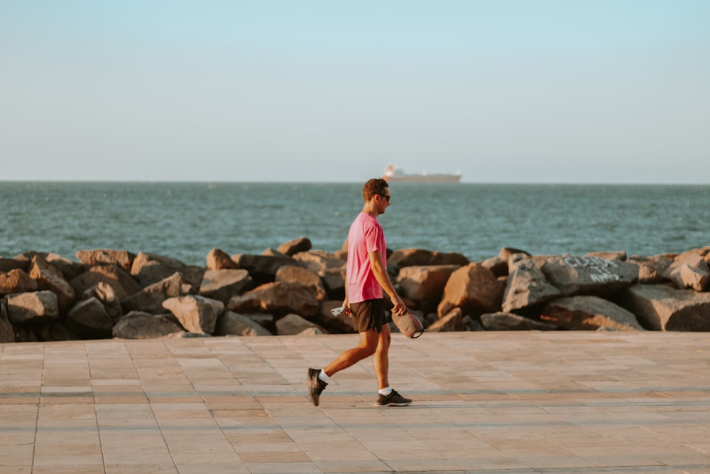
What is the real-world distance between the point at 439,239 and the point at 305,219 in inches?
653

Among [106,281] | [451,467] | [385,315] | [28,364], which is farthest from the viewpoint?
[106,281]

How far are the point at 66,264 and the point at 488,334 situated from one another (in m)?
8.94

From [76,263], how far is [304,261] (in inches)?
175

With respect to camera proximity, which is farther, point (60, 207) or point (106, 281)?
point (60, 207)

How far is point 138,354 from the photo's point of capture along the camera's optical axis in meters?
9.62

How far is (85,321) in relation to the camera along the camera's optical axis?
1367 centimetres

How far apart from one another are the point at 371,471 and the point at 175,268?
43.3 ft

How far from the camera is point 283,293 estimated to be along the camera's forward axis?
47.1 feet

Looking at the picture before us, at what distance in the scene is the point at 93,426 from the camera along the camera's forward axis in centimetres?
656

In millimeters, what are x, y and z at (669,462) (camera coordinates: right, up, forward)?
(1949, -1393, 5914)

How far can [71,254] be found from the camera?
39281 mm

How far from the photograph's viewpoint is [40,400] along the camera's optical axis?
7355 mm

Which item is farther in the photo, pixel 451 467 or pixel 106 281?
pixel 106 281

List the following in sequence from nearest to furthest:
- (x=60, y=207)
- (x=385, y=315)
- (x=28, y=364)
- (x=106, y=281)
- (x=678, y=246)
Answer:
1. (x=385, y=315)
2. (x=28, y=364)
3. (x=106, y=281)
4. (x=678, y=246)
5. (x=60, y=207)

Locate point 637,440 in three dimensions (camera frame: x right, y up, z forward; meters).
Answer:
(1.91, -1.38, 6.45)

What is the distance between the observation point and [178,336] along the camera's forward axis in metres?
11.8

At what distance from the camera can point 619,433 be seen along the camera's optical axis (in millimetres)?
6676

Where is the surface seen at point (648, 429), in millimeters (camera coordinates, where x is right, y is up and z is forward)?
(2090, -1369, 6801)

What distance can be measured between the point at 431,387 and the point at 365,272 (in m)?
1.53

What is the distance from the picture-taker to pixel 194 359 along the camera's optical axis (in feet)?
30.8

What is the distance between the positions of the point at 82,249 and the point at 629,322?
108 feet

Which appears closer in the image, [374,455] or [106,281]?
[374,455]
